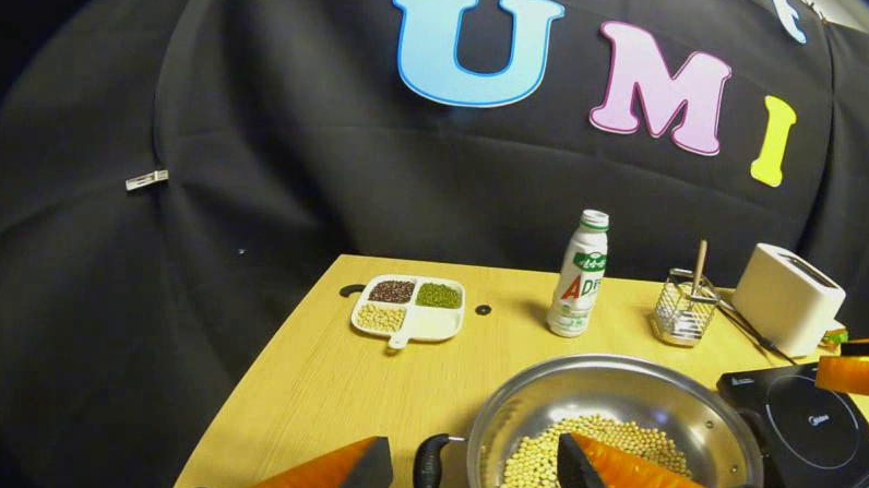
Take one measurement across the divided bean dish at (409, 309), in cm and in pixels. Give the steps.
True size ≈ 16.6 cm
Edges: (352, 311), (464, 311)
Size in pixels = 464 - 352 = 112 px
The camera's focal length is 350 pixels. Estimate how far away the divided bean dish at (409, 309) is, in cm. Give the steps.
Distance from the camera = focal length · true size / size in pixels = 350 · 16.6 / 112 = 51.9 cm
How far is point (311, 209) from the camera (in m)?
0.62
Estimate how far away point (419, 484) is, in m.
0.21
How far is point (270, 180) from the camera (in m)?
0.57
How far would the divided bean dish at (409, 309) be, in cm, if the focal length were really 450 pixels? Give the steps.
Distance from the camera = focal length · true size / size in pixels = 450 · 16.6 / 112 = 66.7 cm
